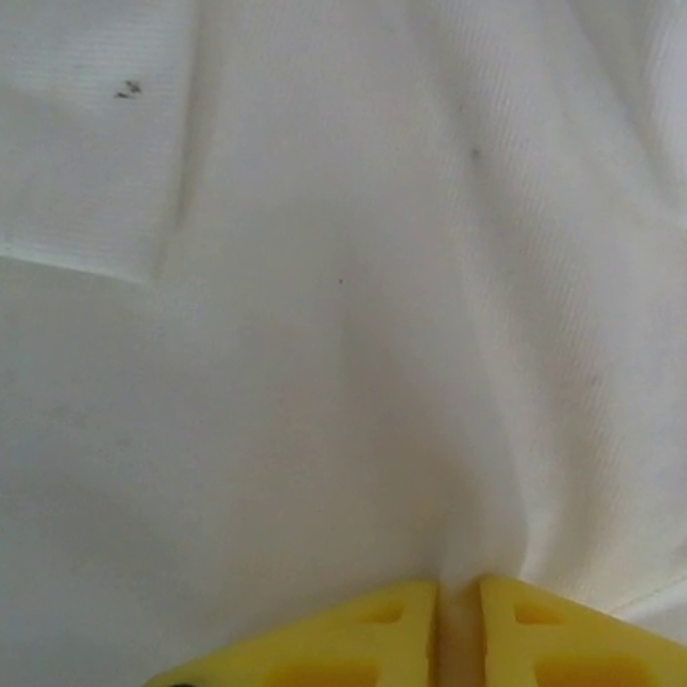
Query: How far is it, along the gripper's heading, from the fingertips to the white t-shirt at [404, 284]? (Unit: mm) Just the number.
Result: 20
